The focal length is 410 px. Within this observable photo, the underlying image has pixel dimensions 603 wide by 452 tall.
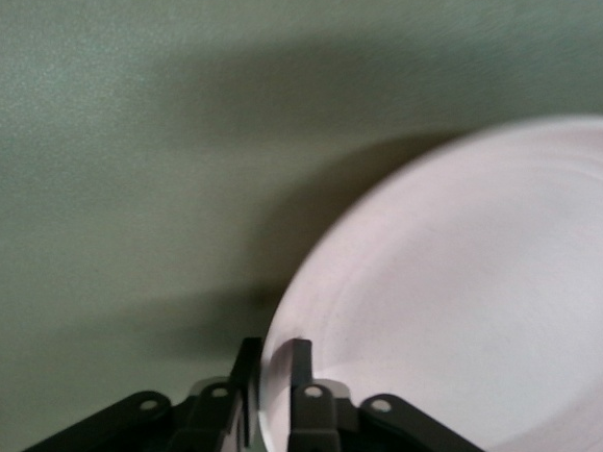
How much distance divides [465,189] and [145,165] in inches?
4.27

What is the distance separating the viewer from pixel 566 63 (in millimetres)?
139

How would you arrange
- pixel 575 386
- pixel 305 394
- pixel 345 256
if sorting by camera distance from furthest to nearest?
pixel 575 386
pixel 345 256
pixel 305 394

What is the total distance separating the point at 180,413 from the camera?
11.5cm

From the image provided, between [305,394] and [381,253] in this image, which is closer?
[305,394]

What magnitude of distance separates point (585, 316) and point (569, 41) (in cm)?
10.7

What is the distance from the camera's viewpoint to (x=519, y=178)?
0.137m

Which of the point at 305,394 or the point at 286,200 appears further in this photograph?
the point at 286,200

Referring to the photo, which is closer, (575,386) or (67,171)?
(67,171)

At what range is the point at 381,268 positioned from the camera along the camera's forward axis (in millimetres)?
146

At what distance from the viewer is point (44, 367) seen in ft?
0.515

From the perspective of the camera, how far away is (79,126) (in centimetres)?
13.0

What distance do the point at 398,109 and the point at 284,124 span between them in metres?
0.039

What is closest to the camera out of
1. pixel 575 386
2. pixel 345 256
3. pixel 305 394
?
pixel 305 394

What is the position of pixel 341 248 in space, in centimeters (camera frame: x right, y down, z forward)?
(1.3, 0.8, 13.7)

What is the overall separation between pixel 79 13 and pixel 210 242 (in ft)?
0.269

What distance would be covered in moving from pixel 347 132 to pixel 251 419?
0.103 m

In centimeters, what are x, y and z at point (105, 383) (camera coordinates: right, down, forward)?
(-7.9, 6.4, 16.2)

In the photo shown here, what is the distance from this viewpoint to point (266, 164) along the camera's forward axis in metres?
0.140

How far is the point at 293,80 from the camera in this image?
5.21 inches

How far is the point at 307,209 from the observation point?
14.7 centimetres

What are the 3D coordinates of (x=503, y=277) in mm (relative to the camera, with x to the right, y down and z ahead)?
(78, 20, 155)

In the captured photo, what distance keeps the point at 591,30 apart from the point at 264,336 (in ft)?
0.531
